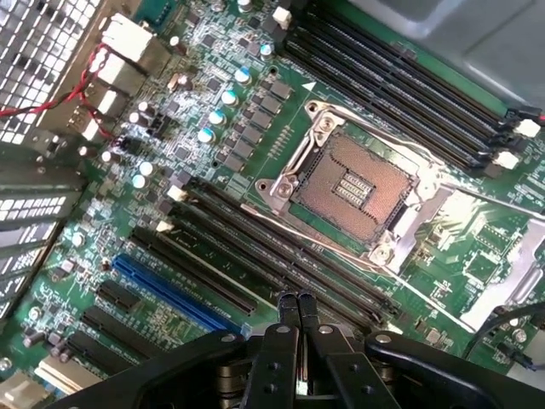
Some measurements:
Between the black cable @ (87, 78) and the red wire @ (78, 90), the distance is 0.4 in.
